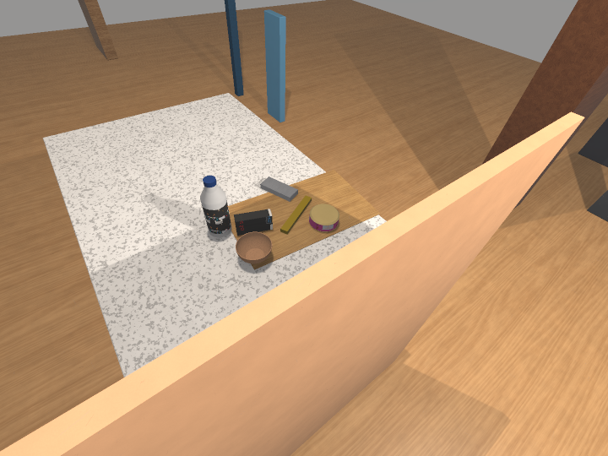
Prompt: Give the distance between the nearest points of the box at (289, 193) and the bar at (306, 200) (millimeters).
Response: 30 millimetres.

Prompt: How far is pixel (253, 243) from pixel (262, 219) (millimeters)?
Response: 69 millimetres.

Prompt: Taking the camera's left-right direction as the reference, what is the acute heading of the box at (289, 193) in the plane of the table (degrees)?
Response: 32 deg.

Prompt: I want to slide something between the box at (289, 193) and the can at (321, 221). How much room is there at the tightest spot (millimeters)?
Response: 84 millimetres.

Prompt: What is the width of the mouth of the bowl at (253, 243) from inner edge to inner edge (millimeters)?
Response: 87 millimetres.

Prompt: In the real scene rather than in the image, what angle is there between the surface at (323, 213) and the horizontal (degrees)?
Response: 0 deg.

